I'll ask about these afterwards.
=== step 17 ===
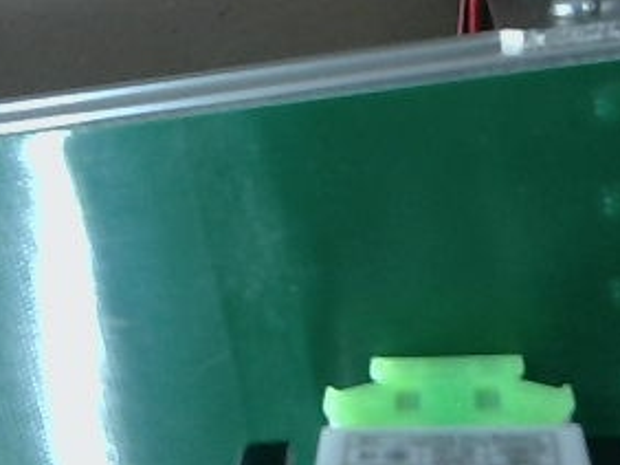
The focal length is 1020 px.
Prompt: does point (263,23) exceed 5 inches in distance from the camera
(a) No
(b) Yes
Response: b

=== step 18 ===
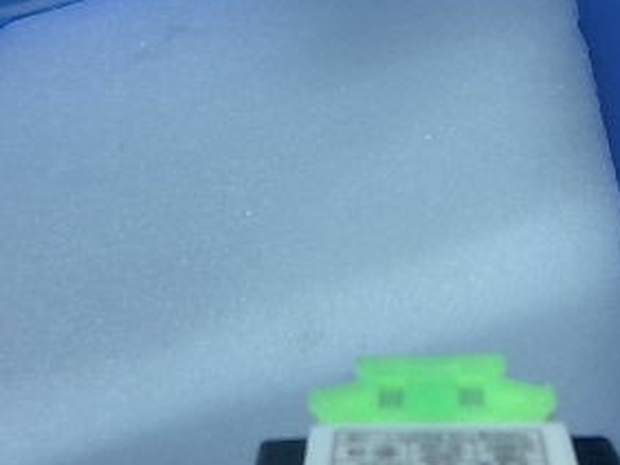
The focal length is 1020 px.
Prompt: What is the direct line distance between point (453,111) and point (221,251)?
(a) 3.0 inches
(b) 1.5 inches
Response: a

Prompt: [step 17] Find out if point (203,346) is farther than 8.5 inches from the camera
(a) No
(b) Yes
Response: a

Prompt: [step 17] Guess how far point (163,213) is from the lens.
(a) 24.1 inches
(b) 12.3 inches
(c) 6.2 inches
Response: c

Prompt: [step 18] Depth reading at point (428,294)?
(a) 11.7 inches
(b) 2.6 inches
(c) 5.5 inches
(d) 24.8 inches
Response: a

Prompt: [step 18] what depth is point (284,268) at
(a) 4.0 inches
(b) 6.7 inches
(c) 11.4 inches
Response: c

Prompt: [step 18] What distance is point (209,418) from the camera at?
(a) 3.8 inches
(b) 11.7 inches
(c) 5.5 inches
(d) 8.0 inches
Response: b

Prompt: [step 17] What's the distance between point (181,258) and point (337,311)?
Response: 1.0 inches

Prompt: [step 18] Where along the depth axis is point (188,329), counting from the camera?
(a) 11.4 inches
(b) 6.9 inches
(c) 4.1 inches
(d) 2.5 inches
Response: a

